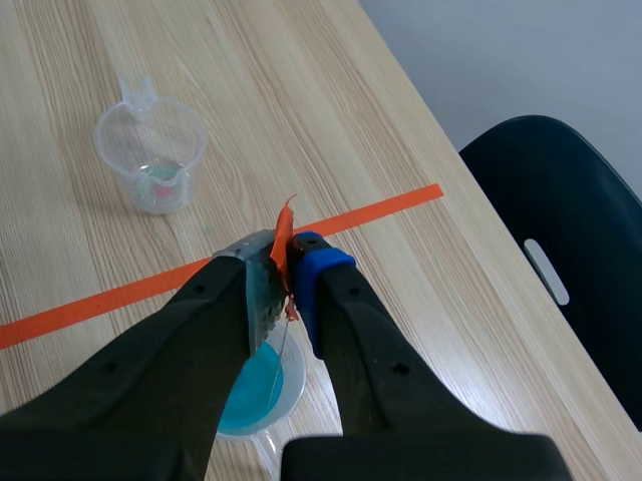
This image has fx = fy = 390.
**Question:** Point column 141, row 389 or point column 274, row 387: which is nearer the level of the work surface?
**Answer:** point column 274, row 387

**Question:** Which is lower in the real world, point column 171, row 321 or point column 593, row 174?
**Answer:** point column 593, row 174

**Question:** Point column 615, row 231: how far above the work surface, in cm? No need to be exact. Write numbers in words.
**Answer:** five centimetres

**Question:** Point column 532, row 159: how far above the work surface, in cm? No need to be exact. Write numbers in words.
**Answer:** three centimetres

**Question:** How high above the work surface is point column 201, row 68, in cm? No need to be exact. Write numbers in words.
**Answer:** zero centimetres

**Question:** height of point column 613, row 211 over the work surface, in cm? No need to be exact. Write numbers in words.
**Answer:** six centimetres

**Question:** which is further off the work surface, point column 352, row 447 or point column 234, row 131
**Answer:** point column 352, row 447

